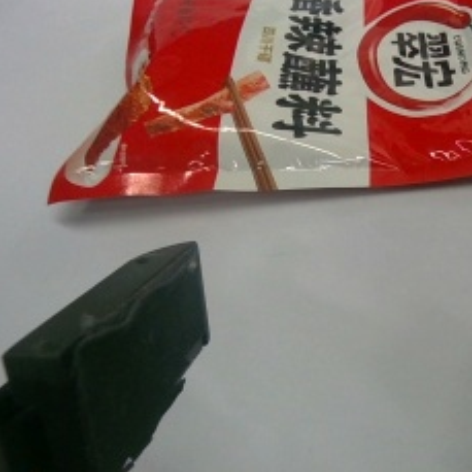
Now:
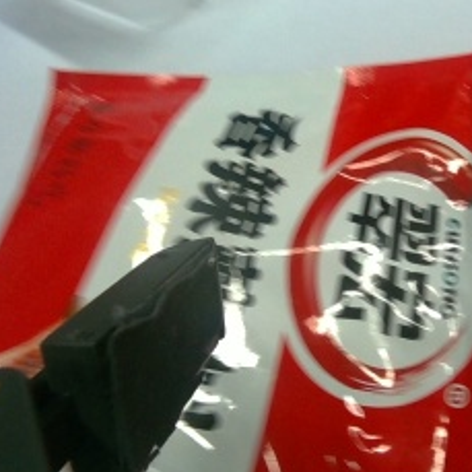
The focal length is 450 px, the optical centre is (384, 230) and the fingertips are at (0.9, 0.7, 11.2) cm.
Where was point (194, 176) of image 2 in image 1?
[284, 23]
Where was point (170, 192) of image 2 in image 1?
[271, 30]
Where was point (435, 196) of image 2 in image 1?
[443, 28]
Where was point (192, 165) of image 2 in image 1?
[281, 18]
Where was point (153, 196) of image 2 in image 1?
[260, 32]
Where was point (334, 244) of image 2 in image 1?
[385, 55]
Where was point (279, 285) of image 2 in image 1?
[355, 75]
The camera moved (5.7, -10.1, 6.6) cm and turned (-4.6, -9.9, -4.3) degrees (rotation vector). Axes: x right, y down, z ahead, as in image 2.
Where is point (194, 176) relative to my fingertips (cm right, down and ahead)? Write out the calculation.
Match in image 1: (284, 23)
Lens distortion: small
With the camera's turn undone = (284, 23) rotated by (4.6, 9.9, 4.3) degrees = (378, -22)
Disparity in y = -22 - 176 = -198 px
Pixels from centre = -22 - 230 = -252 px
Depth = (focal length * move down - pixels from centre * move ahead) / disparity = (450 * (-10.1) - (-252) * 6.6) / (-198) = (-4545 - (-1663.2)) / (-198) = -2881.8 / (-198) = 14.6 cm
Right of the camera = (x - centre x) * depth / focal length = (194 - 384) * 14.6 / 450 = -6.2 cm
Down from the camera = (y - centre y) * depth / focal length = (176 - 230) * 14.6 / 450 = -1.8 cm
Offset = (right, down, depth) - fingertips = (-6.2, -1.8, 14.6) - (0.9, 0.7, 11.2) = (-7.1, -2.5, 3.4) cm
Between the fingers? no
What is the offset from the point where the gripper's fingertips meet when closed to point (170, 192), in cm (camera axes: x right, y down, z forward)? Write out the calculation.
Match in image 1: (271, 30)
Lens distortion: small
With the camera's turn undone = (271, 30) rotated by (4.6, 9.9, 4.3) degrees = (365, -14)
Disparity in y = -14 - 192 = -206 px
Pixels from centre = -14 - 230 = -244 px
Depth = (focal length * move down - pixels from centre * move ahead) / disparity = (450 * (-10.1) - (-244) * 6.6) / (-206) = (-4545 - (-1610.4)) / (-206) = -2934.6 / (-206) = 14.2 cm
Right of the camera = (x - centre x) * depth / focal length = (170 - 384) * 14.2 / 450 = -6.8 cm
Down from the camera = (y - centre y) * depth / focal length = (192 - 230) * 14.2 / 450 = -1.2 cm
Offset = (right, down, depth) - fingertips = (-6.8, -1.2, 14.2) - (0.9, 0.7, 11.2) = (-7.7, -1.9, 3.0) cm
Between the fingers? no
